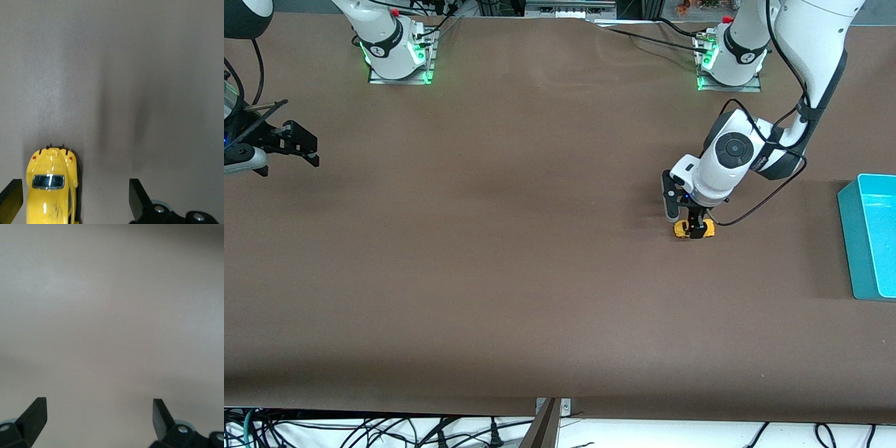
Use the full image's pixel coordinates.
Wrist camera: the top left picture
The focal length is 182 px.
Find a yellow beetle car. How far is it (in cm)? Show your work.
Pixel: (52, 186)
Edges: (27, 184), (78, 184)
Apparent size = 78 - 27 = 51 px
Physical size ~ 4.3 cm
Depth = focal length * physical size / apparent size = 182 * 4.3 / 51 = 15.3 cm
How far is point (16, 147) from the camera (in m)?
0.176
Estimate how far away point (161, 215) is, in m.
0.098
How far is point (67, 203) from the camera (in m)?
0.147
